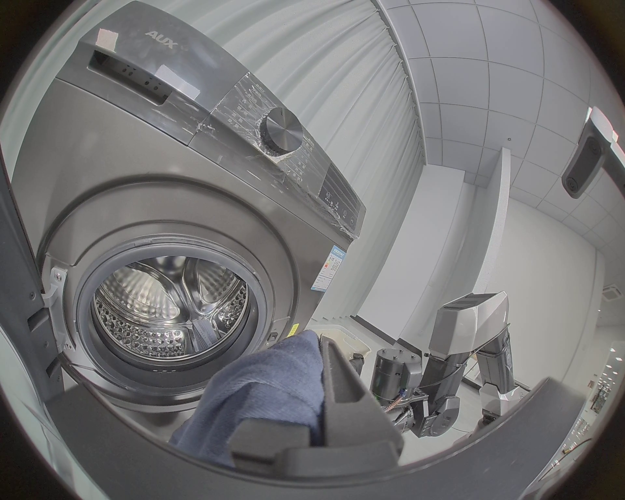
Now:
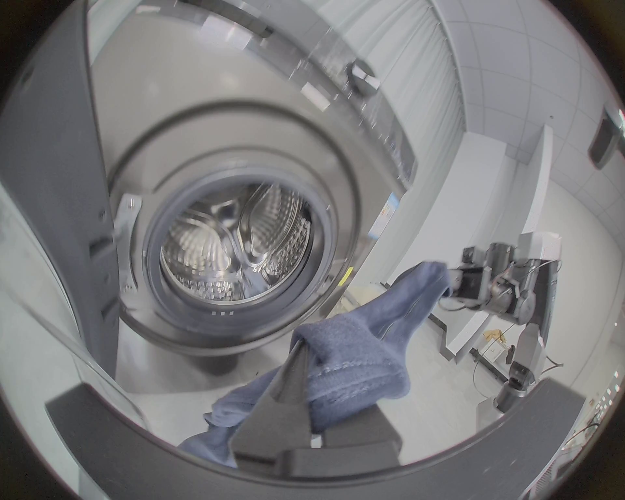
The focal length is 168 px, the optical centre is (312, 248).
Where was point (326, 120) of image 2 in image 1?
[238, 185]
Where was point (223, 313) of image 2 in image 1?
[164, 371]
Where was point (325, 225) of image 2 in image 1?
[254, 290]
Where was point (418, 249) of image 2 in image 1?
[385, 281]
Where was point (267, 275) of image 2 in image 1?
[217, 326]
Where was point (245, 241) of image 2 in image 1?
[192, 291]
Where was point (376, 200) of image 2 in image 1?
[314, 256]
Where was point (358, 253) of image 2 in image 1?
[303, 308]
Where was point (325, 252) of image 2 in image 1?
[260, 315]
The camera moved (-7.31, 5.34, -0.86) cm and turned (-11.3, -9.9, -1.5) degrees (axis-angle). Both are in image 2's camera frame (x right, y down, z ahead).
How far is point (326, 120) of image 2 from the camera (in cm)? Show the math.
Match in image 1: (238, 185)
Lens distortion: too large to triangulate
Estimated depth ~ 19.1 cm
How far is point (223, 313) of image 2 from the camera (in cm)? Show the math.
Match in image 1: (164, 371)
Lens distortion: too large to triangulate
Estimated depth ~ 33.6 cm
